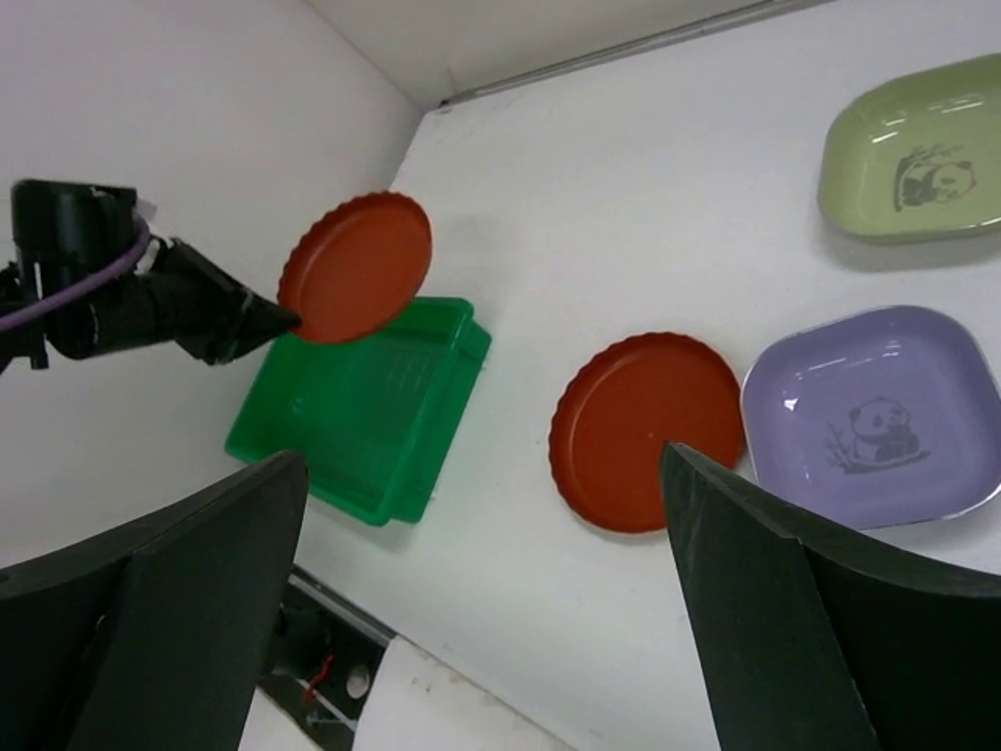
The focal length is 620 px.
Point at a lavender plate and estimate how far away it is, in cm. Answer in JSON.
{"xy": [870, 407], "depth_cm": 41.4}
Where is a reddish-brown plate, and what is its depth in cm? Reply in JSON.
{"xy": [654, 390], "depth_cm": 52.4}
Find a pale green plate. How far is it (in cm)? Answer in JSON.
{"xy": [912, 152], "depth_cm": 46.6}
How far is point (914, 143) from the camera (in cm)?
46.8
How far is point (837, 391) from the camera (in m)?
0.430
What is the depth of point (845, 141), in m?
0.482
